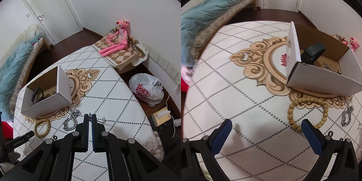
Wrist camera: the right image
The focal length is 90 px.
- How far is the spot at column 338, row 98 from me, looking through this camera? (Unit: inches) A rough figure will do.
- Roughly 6 in.
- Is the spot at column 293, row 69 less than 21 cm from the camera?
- Yes
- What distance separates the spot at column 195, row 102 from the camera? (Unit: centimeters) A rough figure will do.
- 13 cm from the camera.
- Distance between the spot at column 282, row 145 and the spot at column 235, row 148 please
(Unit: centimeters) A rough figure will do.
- About 8 cm, straight-line.
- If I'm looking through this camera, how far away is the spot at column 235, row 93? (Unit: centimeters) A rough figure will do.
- The camera is 15 cm from the spot at column 235, row 93.
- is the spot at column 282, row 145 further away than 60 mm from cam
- Yes
